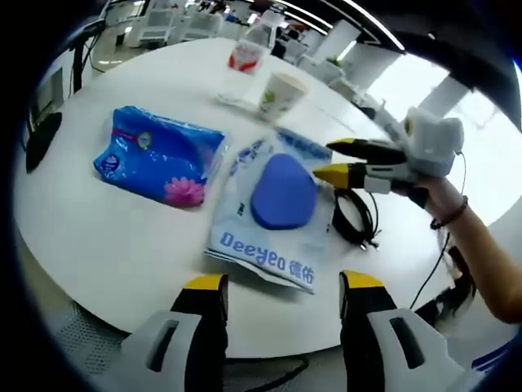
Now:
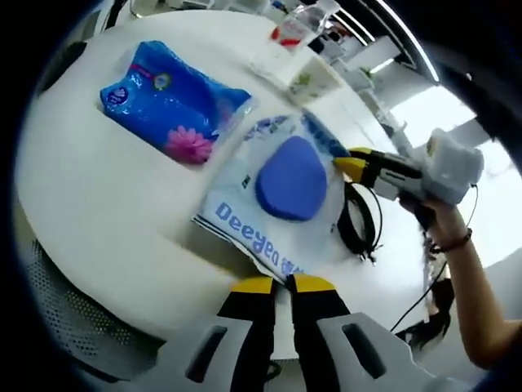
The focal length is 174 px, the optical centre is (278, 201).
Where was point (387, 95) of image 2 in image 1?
[359, 77]
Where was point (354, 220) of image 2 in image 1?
[348, 214]
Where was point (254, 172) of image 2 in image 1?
[247, 199]
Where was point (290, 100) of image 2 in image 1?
[263, 119]
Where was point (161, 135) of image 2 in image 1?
[159, 189]
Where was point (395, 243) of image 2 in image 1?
[395, 224]
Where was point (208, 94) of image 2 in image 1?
[187, 142]
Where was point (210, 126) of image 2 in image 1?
[197, 170]
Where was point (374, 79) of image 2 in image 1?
[343, 65]
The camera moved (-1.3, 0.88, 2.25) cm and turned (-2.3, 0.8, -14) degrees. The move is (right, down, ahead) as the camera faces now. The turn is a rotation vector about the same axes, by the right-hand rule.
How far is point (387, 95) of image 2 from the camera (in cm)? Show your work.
Same point in image 1: (359, 77)
Lens distortion: too large to triangulate
Depth ~ 323.1 cm
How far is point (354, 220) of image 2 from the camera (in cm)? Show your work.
Same point in image 1: (348, 214)
Lens distortion: too large to triangulate
Depth ~ 23.6 cm
